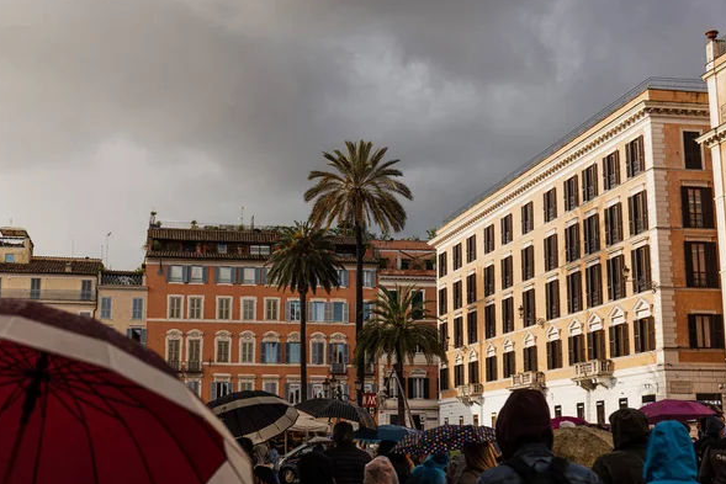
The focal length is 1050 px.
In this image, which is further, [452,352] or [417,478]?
[452,352]

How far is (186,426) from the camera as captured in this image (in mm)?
3574

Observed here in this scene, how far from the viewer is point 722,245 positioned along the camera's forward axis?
148 feet

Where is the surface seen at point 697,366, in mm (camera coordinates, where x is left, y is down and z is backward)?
(-15330, 5713, -48318)

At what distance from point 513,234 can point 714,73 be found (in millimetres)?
21757

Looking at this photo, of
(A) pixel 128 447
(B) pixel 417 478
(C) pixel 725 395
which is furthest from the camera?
(C) pixel 725 395

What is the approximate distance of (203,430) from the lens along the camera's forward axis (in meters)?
3.55

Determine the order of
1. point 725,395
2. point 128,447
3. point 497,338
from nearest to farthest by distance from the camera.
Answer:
point 128,447 < point 725,395 < point 497,338

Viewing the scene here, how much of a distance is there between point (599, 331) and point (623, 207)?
6.61 m

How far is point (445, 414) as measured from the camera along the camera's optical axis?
76.9 m

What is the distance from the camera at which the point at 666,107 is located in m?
50.4

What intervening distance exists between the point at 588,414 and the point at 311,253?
2378cm

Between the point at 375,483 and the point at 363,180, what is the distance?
50.1m

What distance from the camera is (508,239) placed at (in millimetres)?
66829

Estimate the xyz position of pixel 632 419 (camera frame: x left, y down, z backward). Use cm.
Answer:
(-181, 119, -705)

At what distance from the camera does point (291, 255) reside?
233 ft

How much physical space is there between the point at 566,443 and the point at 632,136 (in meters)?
40.3

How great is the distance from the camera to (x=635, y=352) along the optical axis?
5069cm

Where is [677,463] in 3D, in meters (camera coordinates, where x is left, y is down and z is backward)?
(-1.75, 1.23, -5.85)

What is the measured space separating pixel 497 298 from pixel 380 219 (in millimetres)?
13731

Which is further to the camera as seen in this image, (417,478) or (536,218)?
(536,218)

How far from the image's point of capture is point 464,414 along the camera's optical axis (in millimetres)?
73034

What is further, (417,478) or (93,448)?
(417,478)
